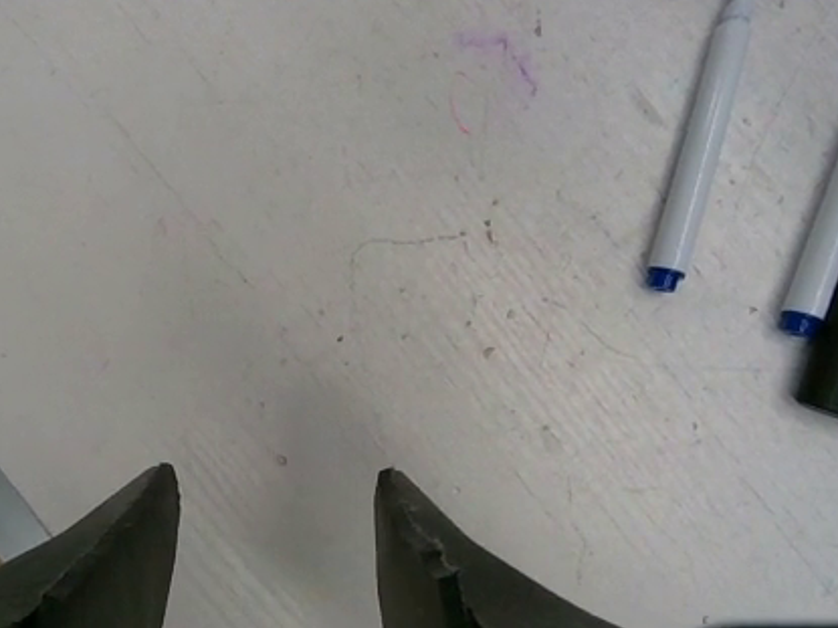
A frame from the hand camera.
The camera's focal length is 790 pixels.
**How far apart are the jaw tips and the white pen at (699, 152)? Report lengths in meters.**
0.151 meters.

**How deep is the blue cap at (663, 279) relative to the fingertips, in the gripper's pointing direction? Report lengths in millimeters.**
77 millimeters.

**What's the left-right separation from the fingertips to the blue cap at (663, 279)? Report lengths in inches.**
4.0 inches right.

